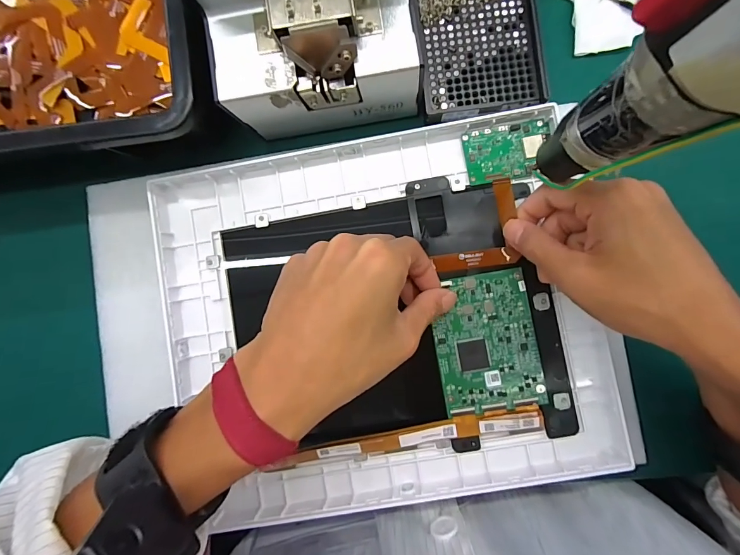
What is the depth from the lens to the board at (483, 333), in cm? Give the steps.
Opposite edges: (475, 274), (497, 409)
Actual size across the line of sight ≈ 9.6 cm
Apparent size = √((497 - 475)² + (409 - 274)²) = 137 px
Focal length ≈ 370 px
Depth = focal length · actual size / apparent size = 370 · 9.6 / 137 = 25.9 cm
